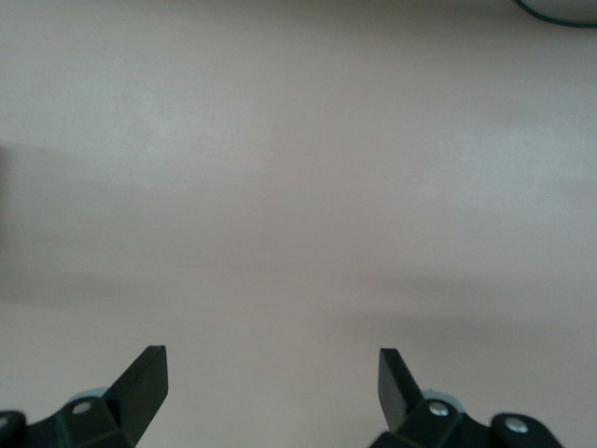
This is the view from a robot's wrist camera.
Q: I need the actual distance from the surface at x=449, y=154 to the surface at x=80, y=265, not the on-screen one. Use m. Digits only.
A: 0.59
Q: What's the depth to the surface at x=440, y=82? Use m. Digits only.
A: 0.53
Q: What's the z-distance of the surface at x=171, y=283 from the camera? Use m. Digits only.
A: 0.56
